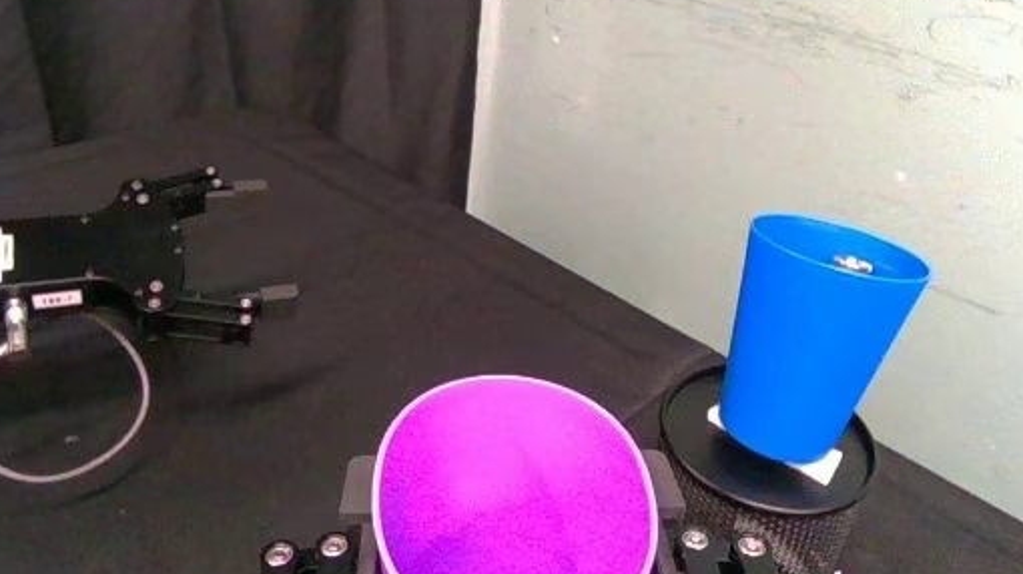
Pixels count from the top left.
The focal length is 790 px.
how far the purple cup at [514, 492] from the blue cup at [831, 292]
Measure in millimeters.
My estimate is 154 mm.
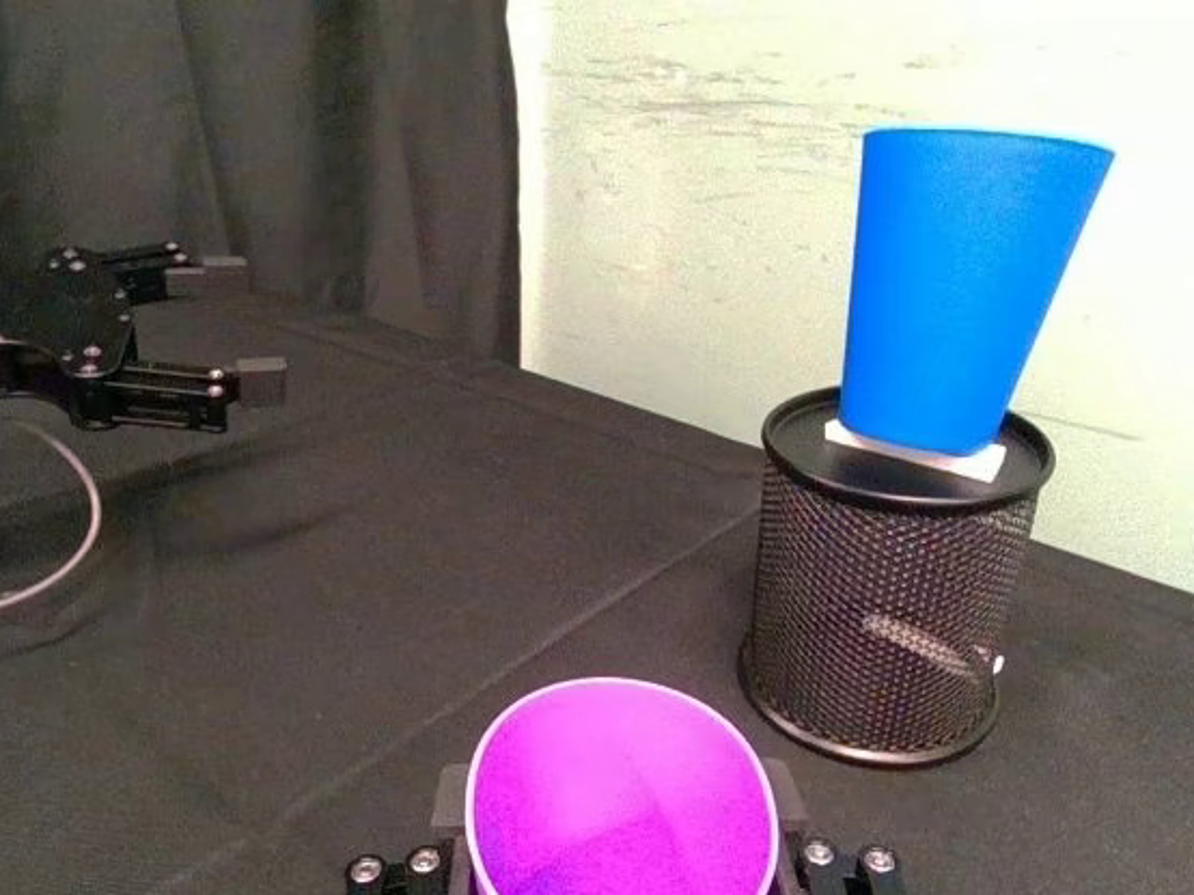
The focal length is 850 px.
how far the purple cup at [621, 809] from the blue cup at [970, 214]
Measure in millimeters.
My estimate is 167 mm.
